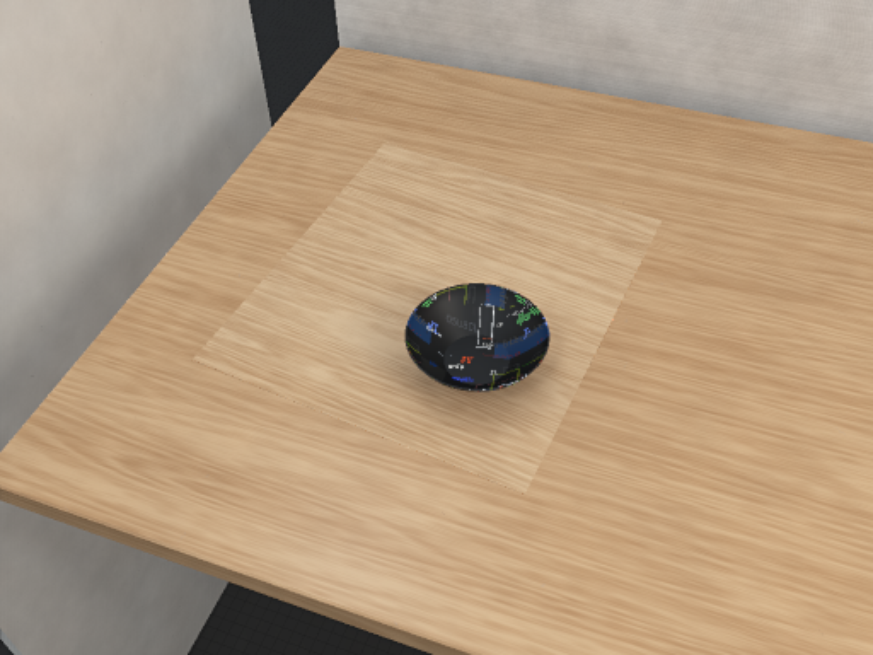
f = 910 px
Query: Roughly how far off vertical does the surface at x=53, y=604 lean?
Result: 0°
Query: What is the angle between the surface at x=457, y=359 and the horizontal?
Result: 0°
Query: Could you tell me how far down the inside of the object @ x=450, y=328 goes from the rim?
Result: 3.6 cm
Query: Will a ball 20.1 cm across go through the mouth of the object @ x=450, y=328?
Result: No
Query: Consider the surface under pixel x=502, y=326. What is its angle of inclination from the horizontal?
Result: 41°
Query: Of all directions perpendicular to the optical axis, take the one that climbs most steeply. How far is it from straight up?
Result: 47°
